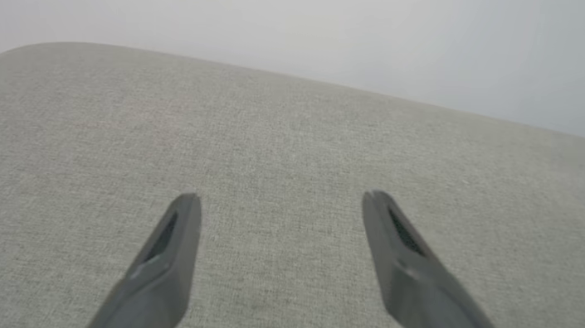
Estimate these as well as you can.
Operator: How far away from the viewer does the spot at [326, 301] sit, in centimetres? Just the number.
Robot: 21.5
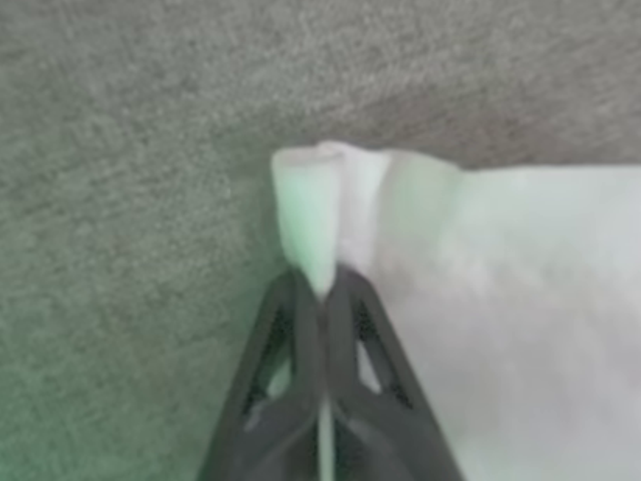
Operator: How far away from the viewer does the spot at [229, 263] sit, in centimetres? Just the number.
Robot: 11.7
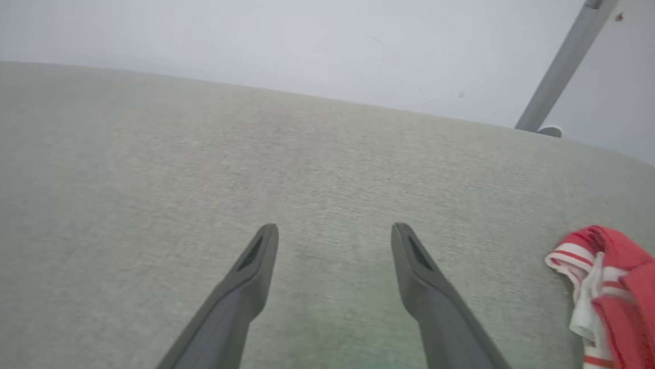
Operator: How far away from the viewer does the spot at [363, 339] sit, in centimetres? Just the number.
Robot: 16.6
